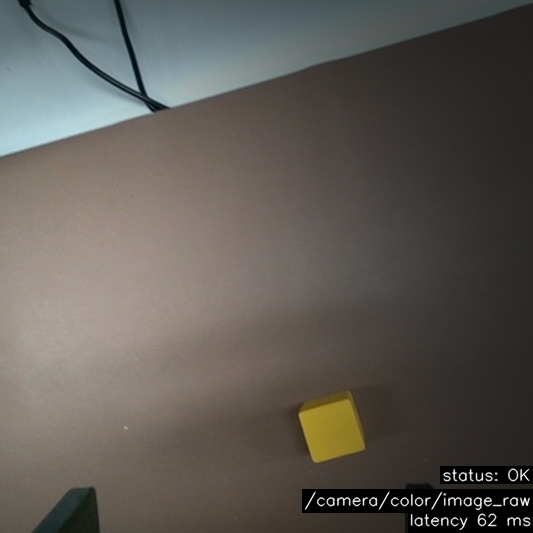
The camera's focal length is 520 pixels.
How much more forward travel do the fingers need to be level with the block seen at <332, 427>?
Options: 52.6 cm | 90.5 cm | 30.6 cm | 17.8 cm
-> 30.6 cm
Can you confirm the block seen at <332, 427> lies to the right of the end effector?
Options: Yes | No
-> Yes
